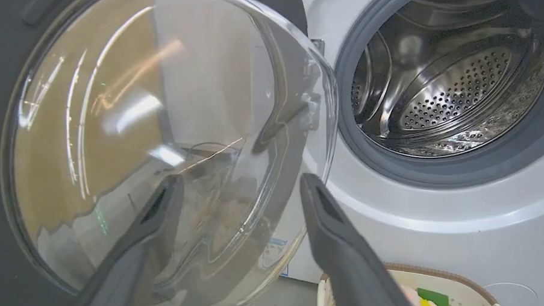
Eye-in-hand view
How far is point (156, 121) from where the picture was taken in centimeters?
19.0 cm
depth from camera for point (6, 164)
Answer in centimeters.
15.7 cm
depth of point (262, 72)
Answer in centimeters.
23.2 cm
